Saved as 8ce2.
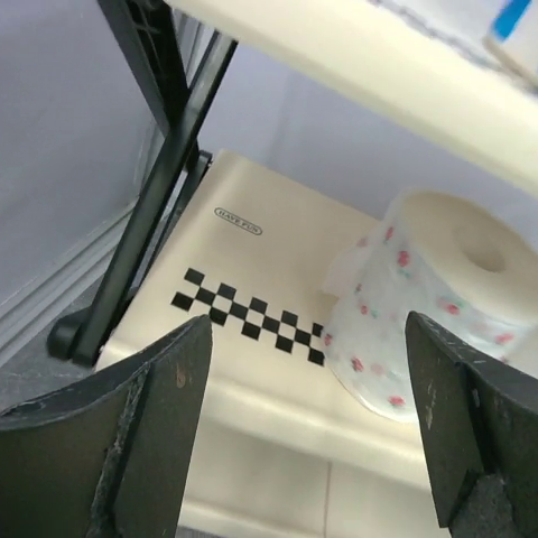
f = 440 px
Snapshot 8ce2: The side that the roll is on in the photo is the right.
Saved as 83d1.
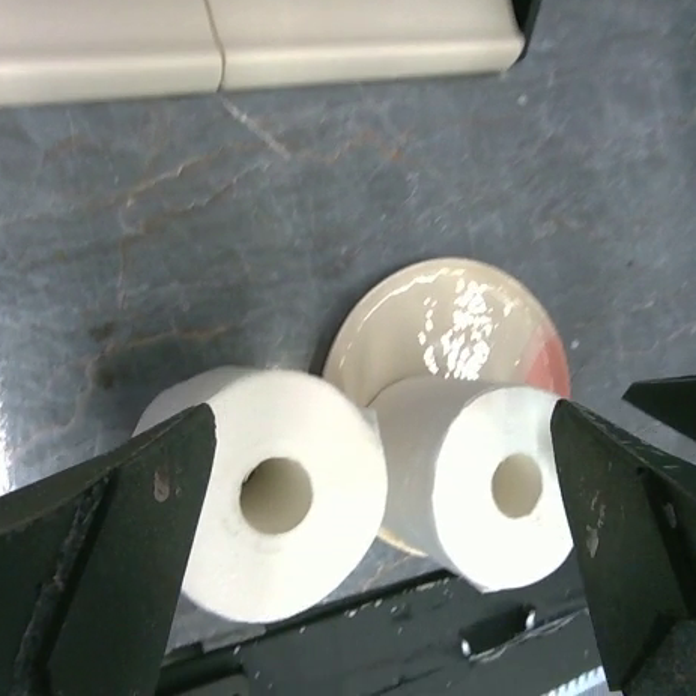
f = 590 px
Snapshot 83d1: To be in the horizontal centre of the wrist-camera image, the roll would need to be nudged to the left.
